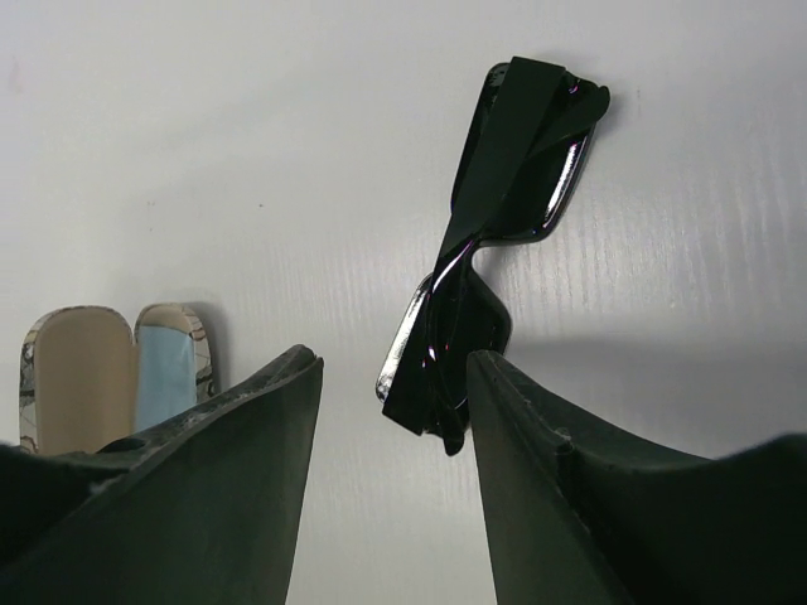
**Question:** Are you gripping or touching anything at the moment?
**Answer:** No, my gripper is open and nothing is between my fingers.

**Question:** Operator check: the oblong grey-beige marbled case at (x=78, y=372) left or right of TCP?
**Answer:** Left for the oblong grey-beige marbled case at (x=78, y=372).

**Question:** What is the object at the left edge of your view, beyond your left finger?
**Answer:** An open, patterned glasses case

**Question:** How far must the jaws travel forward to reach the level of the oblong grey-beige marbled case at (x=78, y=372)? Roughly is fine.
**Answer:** 5cm along the approach axis.

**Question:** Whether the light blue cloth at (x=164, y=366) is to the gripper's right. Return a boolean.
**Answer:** false

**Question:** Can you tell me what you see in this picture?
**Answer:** A pair of folded black sunglasses and an open case with a light blue cloth inside lie on a white surface, with my dark gripper fingers at the bottom of the view.

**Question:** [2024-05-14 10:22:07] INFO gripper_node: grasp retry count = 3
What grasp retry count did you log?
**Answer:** The logged grasp retry count is 3.

